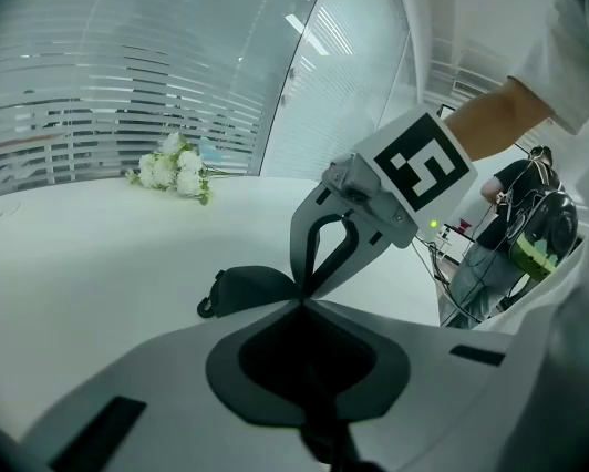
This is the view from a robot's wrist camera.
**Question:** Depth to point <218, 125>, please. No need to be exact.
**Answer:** ~36 cm.

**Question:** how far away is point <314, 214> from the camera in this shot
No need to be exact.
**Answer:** ~16 cm.

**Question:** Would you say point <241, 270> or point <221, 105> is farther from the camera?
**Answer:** Point <221, 105>.

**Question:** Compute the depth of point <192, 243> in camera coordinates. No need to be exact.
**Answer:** ~20 cm.

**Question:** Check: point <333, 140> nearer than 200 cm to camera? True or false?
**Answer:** True.

